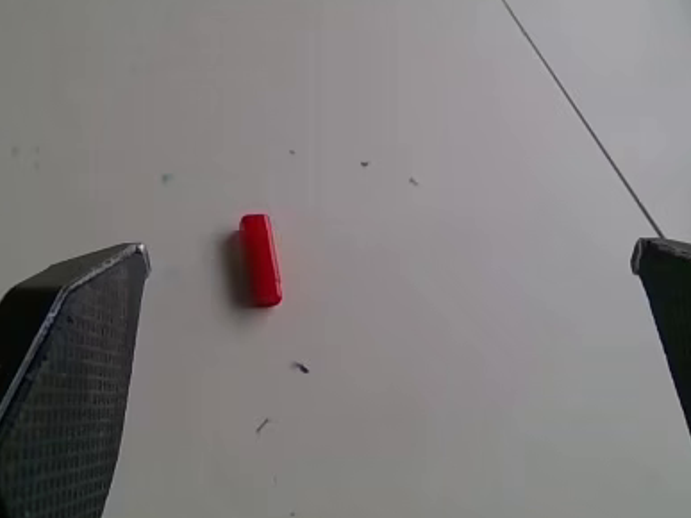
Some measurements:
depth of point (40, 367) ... 0.07 m.
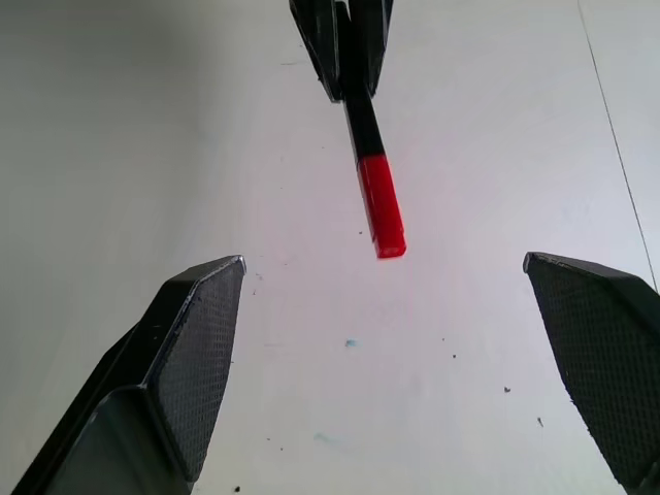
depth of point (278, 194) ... 0.21 m.
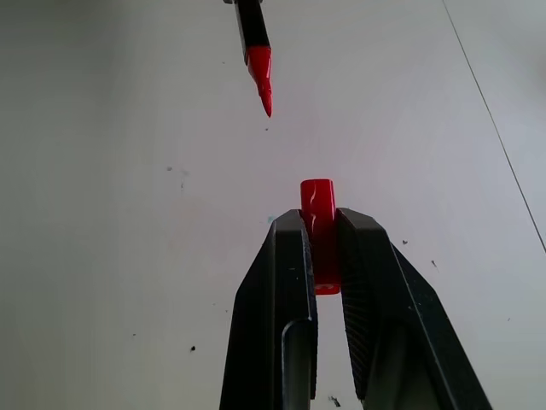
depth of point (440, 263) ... 0.20 m.
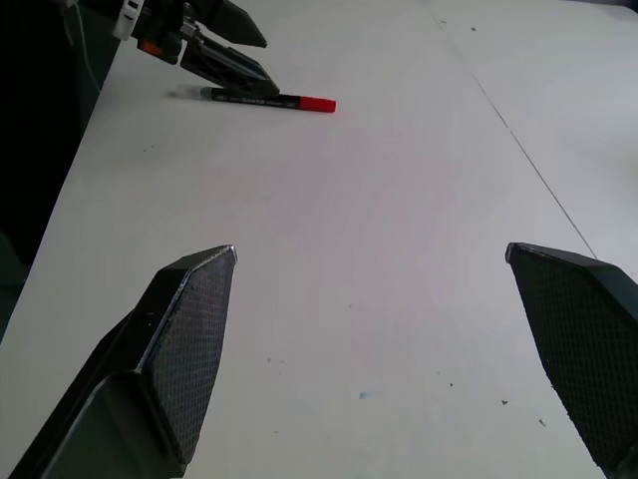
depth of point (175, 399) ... 0.07 m.
